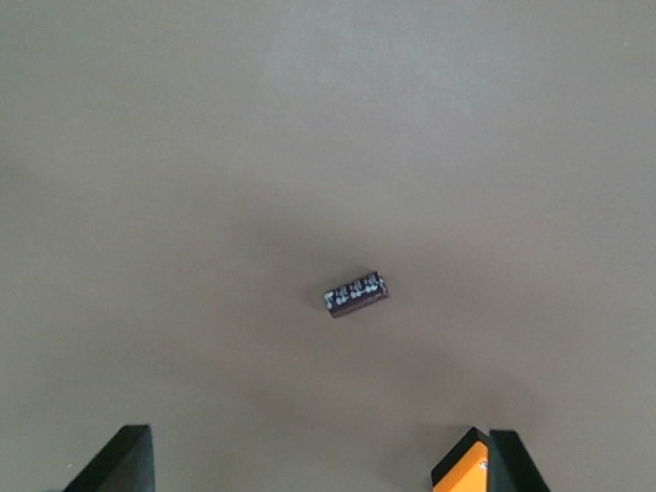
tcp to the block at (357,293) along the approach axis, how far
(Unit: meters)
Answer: 0.418
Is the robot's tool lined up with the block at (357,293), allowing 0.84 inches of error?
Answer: no
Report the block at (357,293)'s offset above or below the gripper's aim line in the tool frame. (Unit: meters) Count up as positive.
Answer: -0.048
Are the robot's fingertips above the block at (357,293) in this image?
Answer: no
